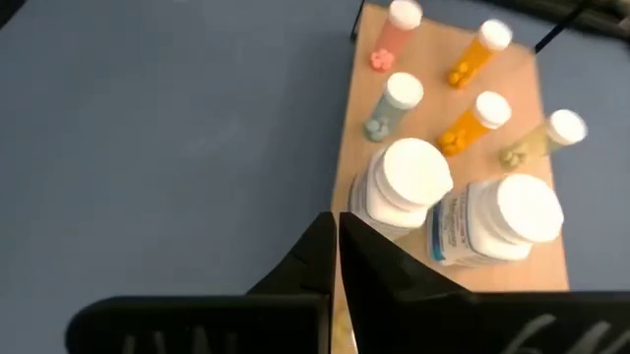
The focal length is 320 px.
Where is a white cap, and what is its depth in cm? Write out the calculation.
Pixel: (404, 87)
Endpoints: (387, 82), (421, 99)
Size in the image = √((421 − 387)² + (99 − 82)²) = 38 px
Actual size ≈ 2.5 cm
Depth = focal length × actual size ÷ size in the image = 320 × 2.5 ÷ 38 = 21.1 cm
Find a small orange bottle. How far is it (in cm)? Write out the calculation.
Pixel: (388, 49)
Endpoints: (381, 30), (407, 40)
Size in the image = √((407 − 381)² + (40 − 30)²) = 28 px
Actual size ≈ 2.4 cm
Depth = focal length × actual size ÷ size in the image = 320 × 2.4 ÷ 28 = 27.4 cm
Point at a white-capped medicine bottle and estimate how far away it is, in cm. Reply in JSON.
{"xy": [497, 217], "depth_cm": 17.3}
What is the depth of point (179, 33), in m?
0.335
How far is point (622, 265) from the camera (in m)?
0.308
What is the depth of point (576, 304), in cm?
3.5
